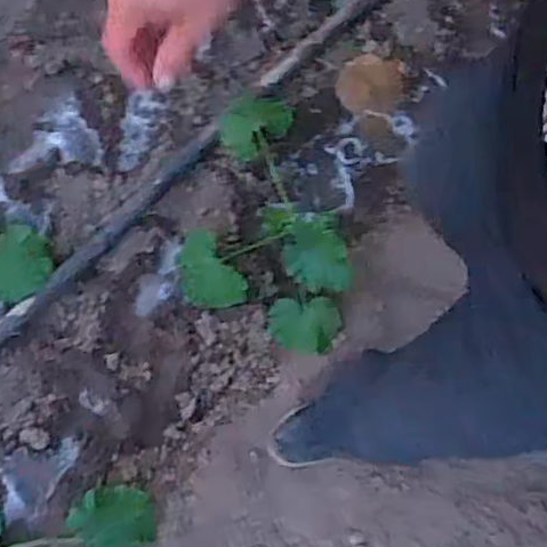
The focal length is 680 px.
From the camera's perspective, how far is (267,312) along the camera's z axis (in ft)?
4.346

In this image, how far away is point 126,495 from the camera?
1.248 meters

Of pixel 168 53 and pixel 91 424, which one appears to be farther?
pixel 91 424

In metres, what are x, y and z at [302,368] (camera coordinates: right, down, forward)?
(0.052, 0.172, 1.269)

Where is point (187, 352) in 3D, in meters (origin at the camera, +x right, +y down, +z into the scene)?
(-0.167, 0.150, 1.334)

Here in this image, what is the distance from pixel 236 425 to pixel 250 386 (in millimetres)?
76

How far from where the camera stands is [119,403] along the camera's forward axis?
1313 mm

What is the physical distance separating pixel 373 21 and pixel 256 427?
0.873m

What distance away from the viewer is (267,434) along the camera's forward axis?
1264 millimetres

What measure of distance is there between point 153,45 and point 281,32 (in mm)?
986

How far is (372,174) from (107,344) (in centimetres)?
63.5

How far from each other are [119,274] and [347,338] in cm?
45.9

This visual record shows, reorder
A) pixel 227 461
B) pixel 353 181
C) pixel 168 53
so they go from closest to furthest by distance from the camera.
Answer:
pixel 168 53
pixel 227 461
pixel 353 181

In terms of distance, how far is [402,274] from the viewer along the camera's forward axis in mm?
1323

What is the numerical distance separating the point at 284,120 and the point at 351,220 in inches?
9.64

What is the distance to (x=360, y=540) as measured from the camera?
123.9cm

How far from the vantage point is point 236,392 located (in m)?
1.311

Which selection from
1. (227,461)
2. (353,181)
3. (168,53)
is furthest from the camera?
(353,181)

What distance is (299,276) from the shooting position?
1.245 meters

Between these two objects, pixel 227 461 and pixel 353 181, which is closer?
pixel 227 461

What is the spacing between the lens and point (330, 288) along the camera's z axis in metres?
1.208

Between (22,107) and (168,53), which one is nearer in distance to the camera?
(168,53)

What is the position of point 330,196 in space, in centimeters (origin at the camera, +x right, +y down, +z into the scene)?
(11.6, -15.9, 139.0)
